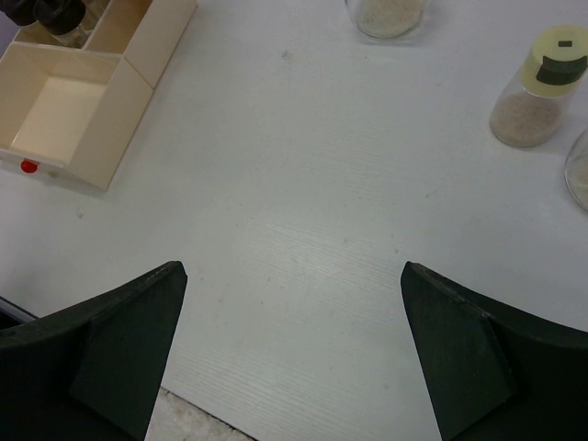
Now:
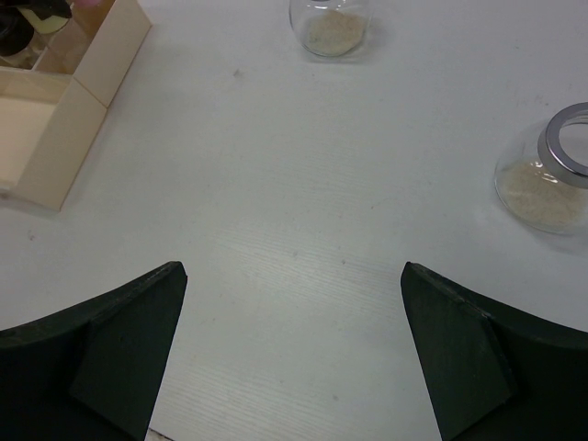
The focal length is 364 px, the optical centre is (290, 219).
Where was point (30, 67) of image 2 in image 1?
[81, 46]
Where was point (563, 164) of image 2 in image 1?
out of view
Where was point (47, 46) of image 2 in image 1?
[97, 25]
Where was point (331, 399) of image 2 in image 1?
[382, 388]
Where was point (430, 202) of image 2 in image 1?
[490, 192]
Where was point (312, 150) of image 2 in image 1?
[365, 135]
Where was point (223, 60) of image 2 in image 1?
[271, 41]
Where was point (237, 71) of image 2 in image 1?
[286, 52]
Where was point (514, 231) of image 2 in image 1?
[583, 226]
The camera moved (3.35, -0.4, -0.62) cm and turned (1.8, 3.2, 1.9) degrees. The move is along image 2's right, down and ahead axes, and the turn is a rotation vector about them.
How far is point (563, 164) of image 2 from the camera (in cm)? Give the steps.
Same point in image 1: out of view, so can't triangulate
Depth ≈ 26.9 cm
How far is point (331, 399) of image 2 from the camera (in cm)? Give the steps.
Same point in image 1: (382, 388)
Lens distortion: small
Corrected for the turn = (382, 388) rotated by (-1.8, -3.2, -1.9) degrees = (368, 397)
Disparity in x = 368 - 331 = 37 px
Pixels from centre = 368 - 290 = 78 px
Depth = (focal length · move right - pixels from centre · move ahead) / disparity = (364 · 3.35 - 78 · (-0.62)) / 37 = (1219.4 - (-48.36)) / 37 = 1267.76 / 37 = 34.3 cm
